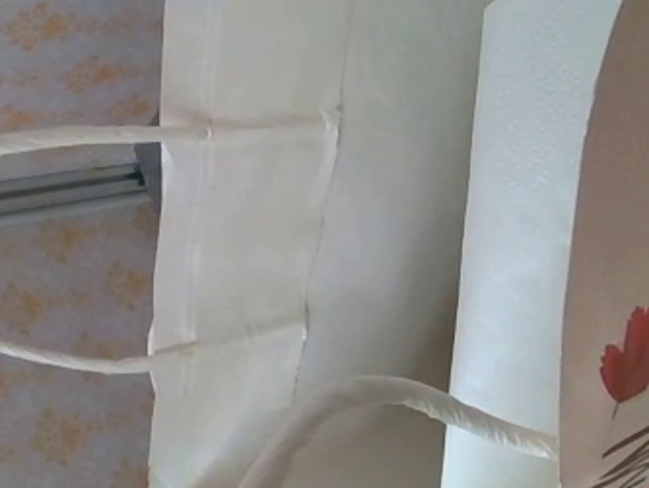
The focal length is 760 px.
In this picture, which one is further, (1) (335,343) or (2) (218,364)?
(1) (335,343)

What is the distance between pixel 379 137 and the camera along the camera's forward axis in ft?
0.755

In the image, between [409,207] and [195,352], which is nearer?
[195,352]

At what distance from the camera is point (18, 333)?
0.764 m

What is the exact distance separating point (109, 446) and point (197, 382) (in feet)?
2.003

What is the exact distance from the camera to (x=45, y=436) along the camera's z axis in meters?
0.741

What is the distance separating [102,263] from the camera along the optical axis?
33.26 inches

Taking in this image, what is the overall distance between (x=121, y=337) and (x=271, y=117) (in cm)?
67.1

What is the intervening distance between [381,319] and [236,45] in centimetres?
11.4

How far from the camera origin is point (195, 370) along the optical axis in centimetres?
21.7

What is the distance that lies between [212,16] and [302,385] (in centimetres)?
12.3

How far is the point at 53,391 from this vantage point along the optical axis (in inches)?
30.01

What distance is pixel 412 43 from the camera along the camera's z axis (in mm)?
223

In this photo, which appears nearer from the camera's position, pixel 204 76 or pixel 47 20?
pixel 204 76

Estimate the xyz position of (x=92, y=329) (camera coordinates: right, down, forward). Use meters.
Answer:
(-0.256, 0.094, 0.810)

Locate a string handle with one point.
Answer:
(370, 395)

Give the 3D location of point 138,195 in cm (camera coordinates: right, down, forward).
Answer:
(-22.0, -5.8, 88.4)

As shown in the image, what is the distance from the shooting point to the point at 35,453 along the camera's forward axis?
0.730 metres
